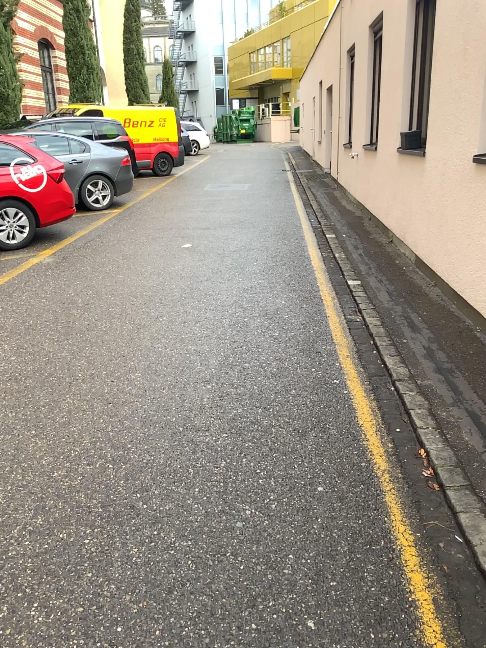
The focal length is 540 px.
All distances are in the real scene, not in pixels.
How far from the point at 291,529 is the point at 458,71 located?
12.0 feet

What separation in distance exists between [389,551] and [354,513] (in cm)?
23

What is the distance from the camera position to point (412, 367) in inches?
135

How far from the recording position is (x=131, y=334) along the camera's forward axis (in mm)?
4109

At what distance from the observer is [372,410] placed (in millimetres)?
3021

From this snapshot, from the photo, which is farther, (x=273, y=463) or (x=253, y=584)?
(x=273, y=463)

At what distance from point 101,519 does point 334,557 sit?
3.08 ft

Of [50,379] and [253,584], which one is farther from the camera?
[50,379]

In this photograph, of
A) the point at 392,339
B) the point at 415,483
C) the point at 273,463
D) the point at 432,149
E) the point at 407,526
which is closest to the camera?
the point at 407,526

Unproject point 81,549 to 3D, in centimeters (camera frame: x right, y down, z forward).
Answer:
(-61, 88, 205)

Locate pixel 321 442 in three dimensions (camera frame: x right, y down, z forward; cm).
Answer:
(40, 64, 272)

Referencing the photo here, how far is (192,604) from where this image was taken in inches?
71.4

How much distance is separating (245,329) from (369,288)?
56.5 inches

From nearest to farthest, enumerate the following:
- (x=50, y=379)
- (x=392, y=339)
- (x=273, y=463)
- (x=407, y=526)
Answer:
(x=407, y=526) → (x=273, y=463) → (x=50, y=379) → (x=392, y=339)

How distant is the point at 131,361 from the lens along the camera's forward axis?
11.9 ft

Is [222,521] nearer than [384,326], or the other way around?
[222,521]

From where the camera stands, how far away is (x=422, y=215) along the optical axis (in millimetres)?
4879

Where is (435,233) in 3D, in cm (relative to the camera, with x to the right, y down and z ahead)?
(168, -73, 468)

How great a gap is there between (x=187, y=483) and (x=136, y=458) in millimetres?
326

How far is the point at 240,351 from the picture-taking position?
3.79 m

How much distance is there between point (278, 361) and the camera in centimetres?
364

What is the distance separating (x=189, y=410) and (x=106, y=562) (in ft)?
3.71

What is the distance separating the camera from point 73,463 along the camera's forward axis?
8.40 ft
